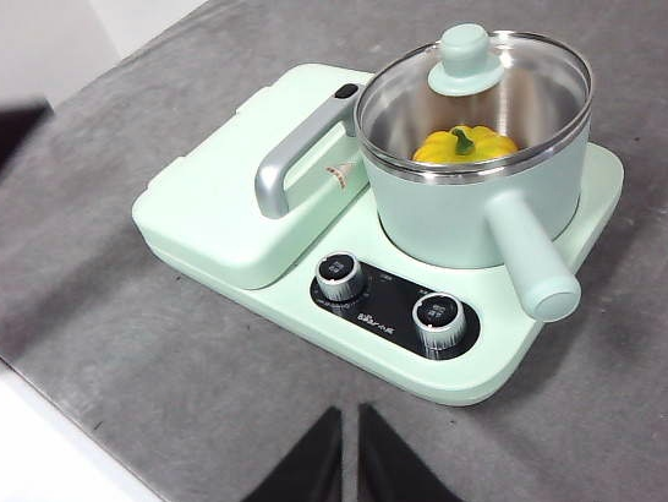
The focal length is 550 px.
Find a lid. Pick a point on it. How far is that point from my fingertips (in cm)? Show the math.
Where the fingertips would meet: at (351, 424), depth ≈ 12.3 cm
Lid: at (537, 104), depth ≈ 39.4 cm
Forward = object depth − fingertip depth = 39.4 − 12.3 = 27.1 cm
Right of the fingertips ≈ 13.4 cm
Down from the fingertips ≈ -16.3 cm
Straight-line distance = √(forward² + right² + down²) = √(27.1² + 13.4² + (-16.3)²) = 34.3 cm
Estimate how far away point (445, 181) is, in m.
0.340
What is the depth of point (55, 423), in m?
0.461
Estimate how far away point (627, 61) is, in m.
0.608
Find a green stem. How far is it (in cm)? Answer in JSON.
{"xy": [464, 147], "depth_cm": 39.3}
